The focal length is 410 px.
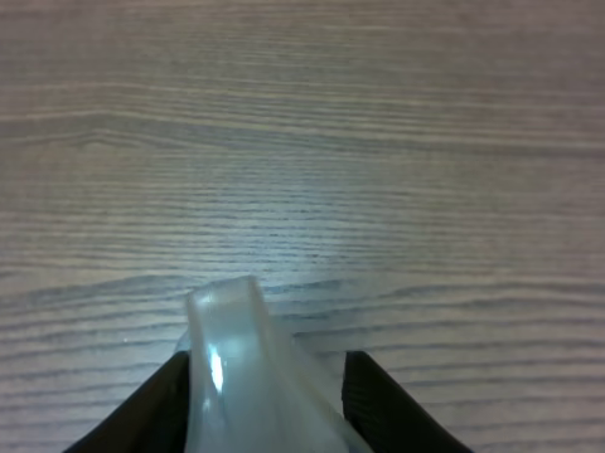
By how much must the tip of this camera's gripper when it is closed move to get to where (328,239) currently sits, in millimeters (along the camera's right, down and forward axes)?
(24, -27, 148)

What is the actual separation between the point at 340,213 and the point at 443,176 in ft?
0.22

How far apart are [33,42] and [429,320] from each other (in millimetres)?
309

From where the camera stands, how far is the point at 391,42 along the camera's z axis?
0.916ft

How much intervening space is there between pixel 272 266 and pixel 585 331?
0.588ft

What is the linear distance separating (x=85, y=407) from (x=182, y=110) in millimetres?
182

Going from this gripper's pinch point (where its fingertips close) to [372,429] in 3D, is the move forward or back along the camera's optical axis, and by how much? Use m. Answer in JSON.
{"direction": "back", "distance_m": 0.022}

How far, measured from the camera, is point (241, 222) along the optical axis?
0.788ft

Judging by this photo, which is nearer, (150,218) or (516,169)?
(150,218)

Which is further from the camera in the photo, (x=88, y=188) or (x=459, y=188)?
(x=459, y=188)

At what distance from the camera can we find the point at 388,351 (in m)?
0.23

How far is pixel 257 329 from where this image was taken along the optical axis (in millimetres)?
217

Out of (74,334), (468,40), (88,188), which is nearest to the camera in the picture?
(74,334)

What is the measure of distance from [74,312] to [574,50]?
35.9 centimetres

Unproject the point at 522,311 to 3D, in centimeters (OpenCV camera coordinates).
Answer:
(12.4, 4.8, 24.3)

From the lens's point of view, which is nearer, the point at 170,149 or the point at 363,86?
the point at 170,149

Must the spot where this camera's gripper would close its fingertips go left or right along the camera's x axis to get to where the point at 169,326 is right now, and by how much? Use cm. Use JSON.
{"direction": "left", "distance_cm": 6.5}

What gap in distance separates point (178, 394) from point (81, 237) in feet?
0.61

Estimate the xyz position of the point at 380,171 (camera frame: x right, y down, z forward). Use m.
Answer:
(0.047, -0.034, 0.256)

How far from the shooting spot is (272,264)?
23.6cm

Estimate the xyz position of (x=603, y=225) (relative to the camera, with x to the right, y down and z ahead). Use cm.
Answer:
(17.9, 0.0, 26.0)

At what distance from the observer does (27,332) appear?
214 millimetres

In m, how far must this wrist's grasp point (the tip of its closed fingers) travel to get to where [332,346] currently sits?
0.14

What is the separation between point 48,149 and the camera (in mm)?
241

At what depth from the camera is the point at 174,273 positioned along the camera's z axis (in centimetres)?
23.0

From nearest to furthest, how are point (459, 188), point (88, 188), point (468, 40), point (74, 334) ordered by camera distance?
point (74, 334), point (88, 188), point (459, 188), point (468, 40)

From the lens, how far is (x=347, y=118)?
26.3cm
